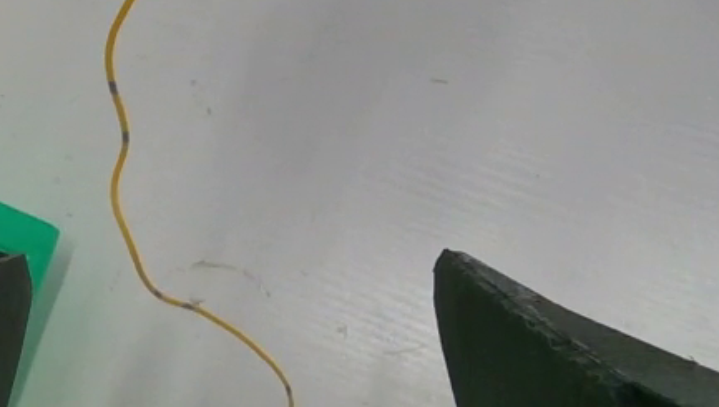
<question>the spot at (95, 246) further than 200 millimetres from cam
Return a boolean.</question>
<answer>true</answer>
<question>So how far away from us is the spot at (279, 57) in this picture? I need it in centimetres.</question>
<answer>approx. 33.0 centimetres</answer>
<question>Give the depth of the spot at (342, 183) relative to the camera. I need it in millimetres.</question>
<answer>approx. 314 millimetres</answer>
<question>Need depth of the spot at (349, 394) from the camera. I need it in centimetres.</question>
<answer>approx. 29.0 centimetres</answer>
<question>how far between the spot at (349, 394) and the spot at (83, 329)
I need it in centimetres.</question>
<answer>approx. 11.3 centimetres</answer>
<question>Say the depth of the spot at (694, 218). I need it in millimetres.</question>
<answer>approx. 314 millimetres</answer>
